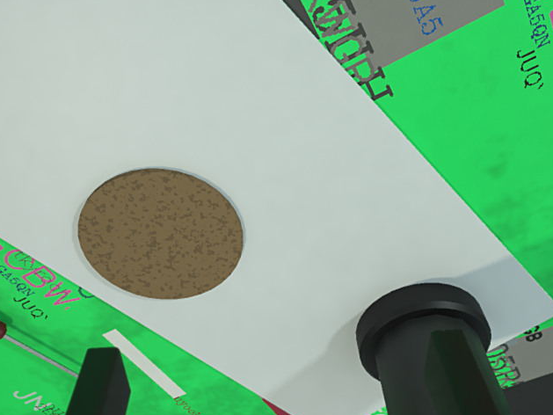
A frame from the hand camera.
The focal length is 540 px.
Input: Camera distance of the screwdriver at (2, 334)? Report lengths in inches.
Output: 14.1 in
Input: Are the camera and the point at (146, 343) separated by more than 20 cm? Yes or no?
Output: yes
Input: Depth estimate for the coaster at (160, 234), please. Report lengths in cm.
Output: 32.0 cm
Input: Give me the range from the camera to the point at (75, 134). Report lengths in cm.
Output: 28.5 cm
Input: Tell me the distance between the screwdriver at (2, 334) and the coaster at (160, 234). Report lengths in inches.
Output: 5.5 in
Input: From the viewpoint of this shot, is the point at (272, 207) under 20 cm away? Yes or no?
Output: no
